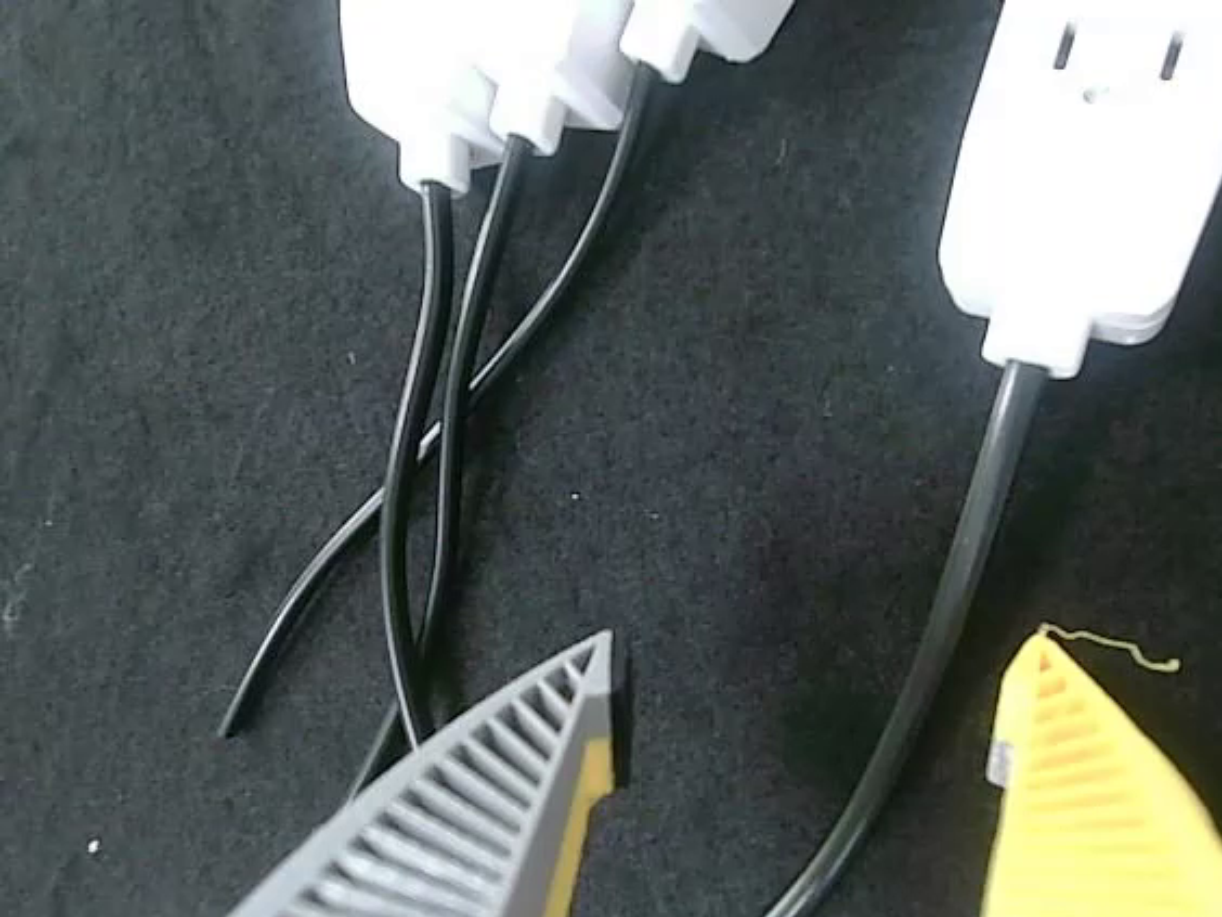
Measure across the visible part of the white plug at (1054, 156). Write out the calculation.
True size: about 3.0 cm
Edge pixels: (968, 130), (1212, 205)
Size in the image = sqrt((1212 - 968)^2 + (205 - 130)^2) = 255 px
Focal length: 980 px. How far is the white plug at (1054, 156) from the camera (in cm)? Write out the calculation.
Distance from the camera = focal length * true size / size in the image = 980 * 3.0 / 255 = 11.5 cm
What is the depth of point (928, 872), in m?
0.134
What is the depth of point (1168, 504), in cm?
13.0
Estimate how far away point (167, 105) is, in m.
0.205
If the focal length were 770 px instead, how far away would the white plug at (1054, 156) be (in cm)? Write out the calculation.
Distance from the camera = focal length * true size / size in the image = 770 * 3.0 / 255 = 9.1 cm
